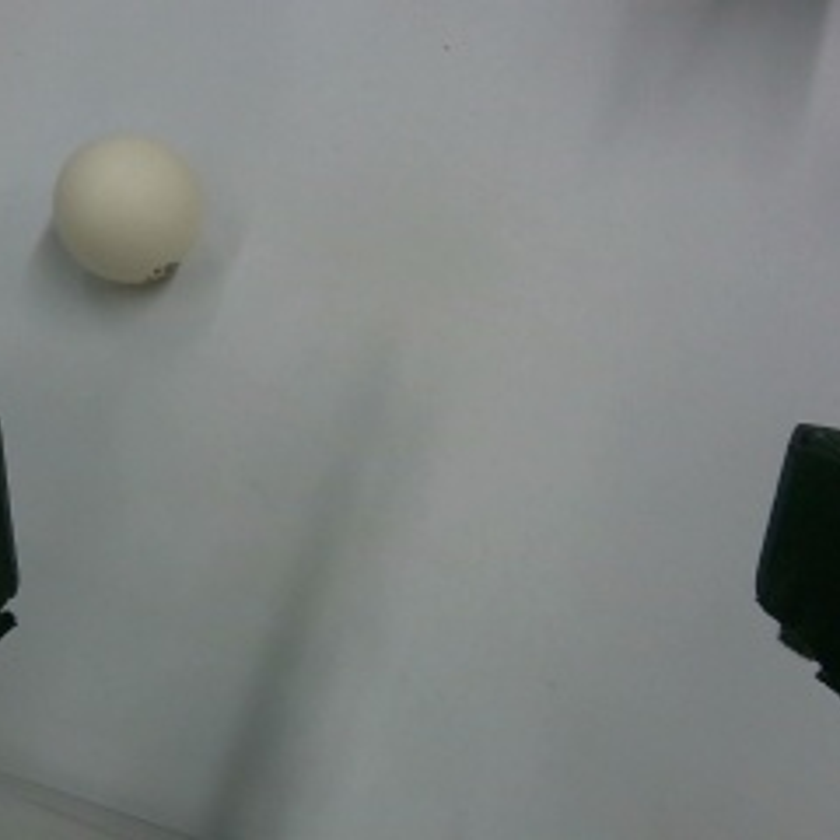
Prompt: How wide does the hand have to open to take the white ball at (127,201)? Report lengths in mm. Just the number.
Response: 39

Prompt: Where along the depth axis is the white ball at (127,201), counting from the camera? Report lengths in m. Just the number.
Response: 0.195

